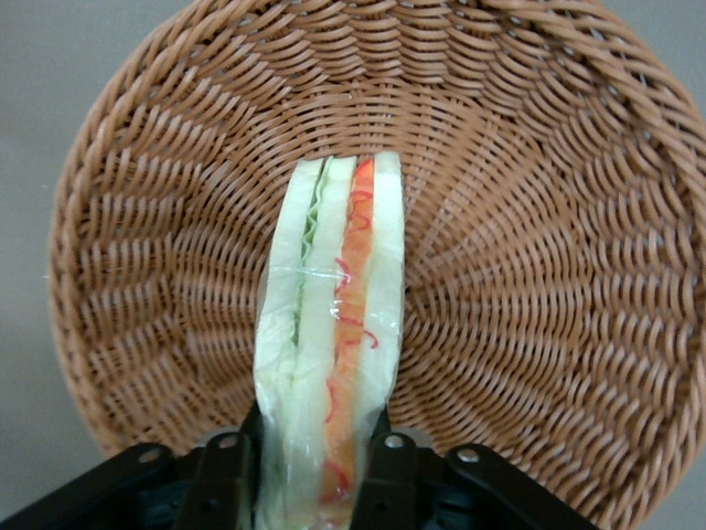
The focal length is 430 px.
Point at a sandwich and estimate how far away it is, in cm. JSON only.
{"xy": [330, 319], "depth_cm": 14.2}
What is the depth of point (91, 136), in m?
0.178
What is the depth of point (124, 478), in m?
0.100
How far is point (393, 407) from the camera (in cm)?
23.5
